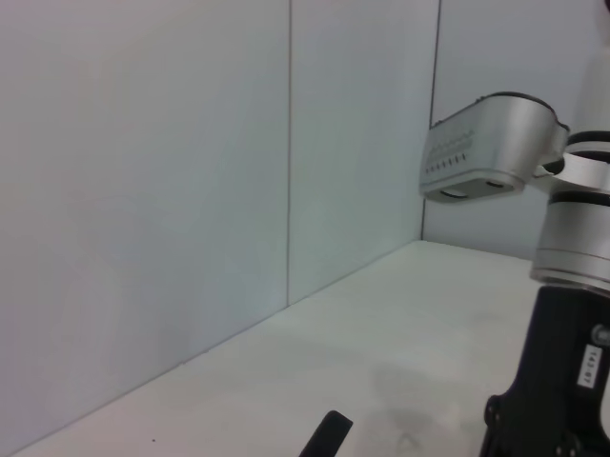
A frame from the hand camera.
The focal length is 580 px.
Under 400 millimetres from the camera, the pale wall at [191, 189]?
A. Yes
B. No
B
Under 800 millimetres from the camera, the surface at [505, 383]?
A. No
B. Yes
B
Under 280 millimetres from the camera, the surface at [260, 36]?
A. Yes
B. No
B
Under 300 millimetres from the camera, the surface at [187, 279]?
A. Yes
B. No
B
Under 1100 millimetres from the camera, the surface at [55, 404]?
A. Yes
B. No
A
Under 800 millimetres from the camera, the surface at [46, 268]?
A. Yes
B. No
A
